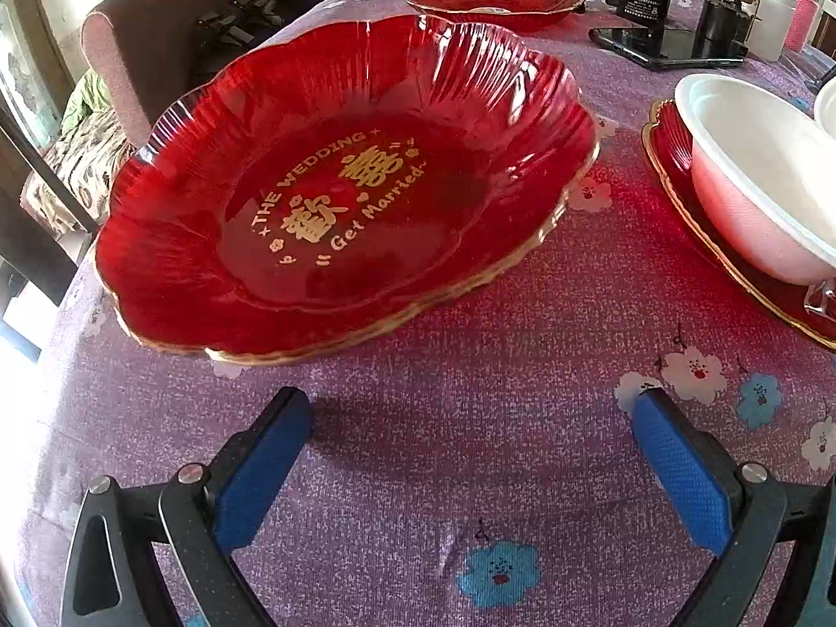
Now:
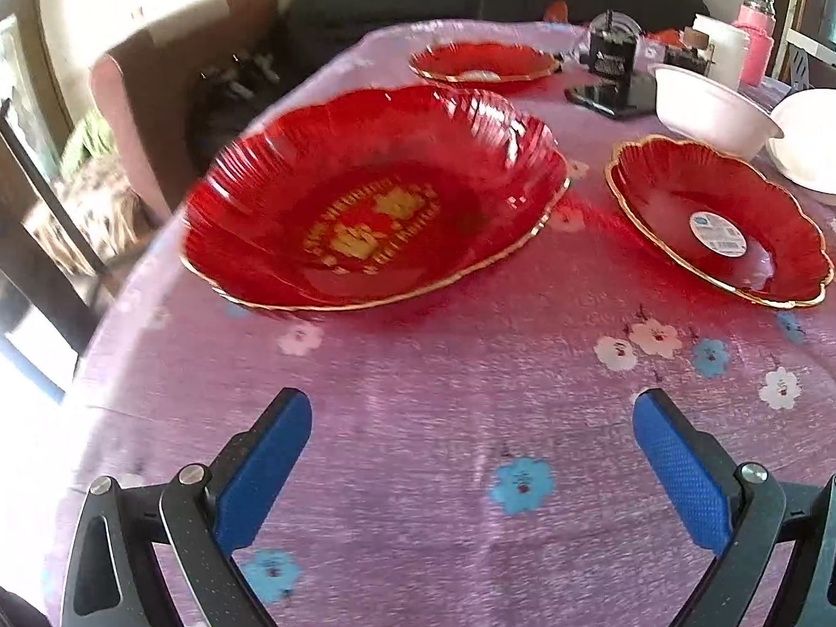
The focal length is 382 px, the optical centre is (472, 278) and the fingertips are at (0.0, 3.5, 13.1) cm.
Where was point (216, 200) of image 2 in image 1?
[143, 171]
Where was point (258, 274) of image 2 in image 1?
[184, 268]
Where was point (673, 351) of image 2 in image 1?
[715, 393]
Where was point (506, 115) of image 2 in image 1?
[514, 52]
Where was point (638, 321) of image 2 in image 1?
[675, 349]
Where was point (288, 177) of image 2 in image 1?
[238, 136]
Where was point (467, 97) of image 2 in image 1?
[465, 29]
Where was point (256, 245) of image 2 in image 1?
[186, 228]
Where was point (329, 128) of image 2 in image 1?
[294, 71]
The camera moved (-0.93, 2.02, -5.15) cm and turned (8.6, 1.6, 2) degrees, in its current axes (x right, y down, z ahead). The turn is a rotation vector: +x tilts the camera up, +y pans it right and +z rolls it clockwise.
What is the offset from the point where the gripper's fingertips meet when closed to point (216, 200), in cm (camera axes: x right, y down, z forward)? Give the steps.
Same point in image 1: (143, 171)
Lens distortion: too large to triangulate
Depth ≈ 17.0 cm
Right of the camera ≈ -13.9 cm
Down from the camera ≈ -4.2 cm
From the fingertips = (right, down, depth) - fingertips = (-13.9, -4.2, 17.0) - (0.0, 3.5, 13.1) = (-13.9, -7.7, 3.9) cm
Between the fingers? no
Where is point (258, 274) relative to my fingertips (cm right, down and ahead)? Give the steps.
Same point in image 1: (184, 268)
Lens distortion: too large to triangulate
Depth ≈ 15.9 cm
Right of the camera ≈ -10.1 cm
Down from the camera ≈ -0.2 cm
From the fingertips = (right, down, depth) - fingertips = (-10.1, -0.2, 15.9) - (0.0, 3.5, 13.1) = (-10.1, -3.7, 2.8) cm
Between the fingers? no
